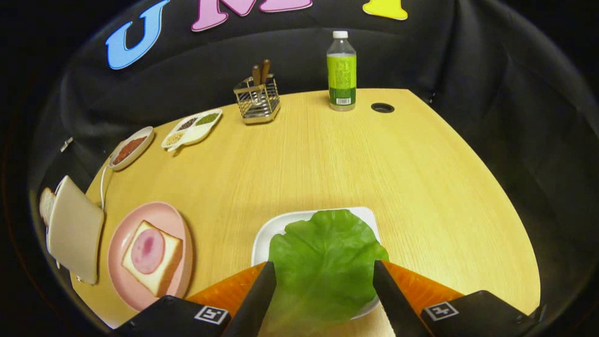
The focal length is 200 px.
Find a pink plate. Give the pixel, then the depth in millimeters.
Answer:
(174,221), 257 millimeters

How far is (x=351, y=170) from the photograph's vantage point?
30.4 cm

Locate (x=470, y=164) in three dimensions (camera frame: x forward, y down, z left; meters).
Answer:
(0.273, -0.019, -0.313)

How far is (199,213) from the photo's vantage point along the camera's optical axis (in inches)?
11.13

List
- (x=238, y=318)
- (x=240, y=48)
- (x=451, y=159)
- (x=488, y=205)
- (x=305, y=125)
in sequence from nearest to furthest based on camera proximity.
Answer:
(x=238, y=318), (x=488, y=205), (x=451, y=159), (x=305, y=125), (x=240, y=48)

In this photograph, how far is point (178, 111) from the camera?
25.47 inches

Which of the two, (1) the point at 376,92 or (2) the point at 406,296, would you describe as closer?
(2) the point at 406,296

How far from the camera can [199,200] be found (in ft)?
1.000

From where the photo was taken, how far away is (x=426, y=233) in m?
0.195

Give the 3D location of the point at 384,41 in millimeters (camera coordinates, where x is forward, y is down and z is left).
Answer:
(523, -525, -270)

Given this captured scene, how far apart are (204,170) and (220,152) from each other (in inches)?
2.45

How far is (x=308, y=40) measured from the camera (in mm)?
513

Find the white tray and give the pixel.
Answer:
(278,230)

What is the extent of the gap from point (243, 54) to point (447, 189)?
676 millimetres

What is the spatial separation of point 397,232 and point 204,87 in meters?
0.728

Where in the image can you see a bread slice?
(47, 204)

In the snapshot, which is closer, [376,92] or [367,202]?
[367,202]

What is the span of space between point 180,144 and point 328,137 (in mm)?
360

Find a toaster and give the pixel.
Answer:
(75, 230)

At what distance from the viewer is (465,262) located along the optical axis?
0.149 m

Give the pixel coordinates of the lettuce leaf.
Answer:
(323, 265)

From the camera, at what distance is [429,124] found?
1.260ft
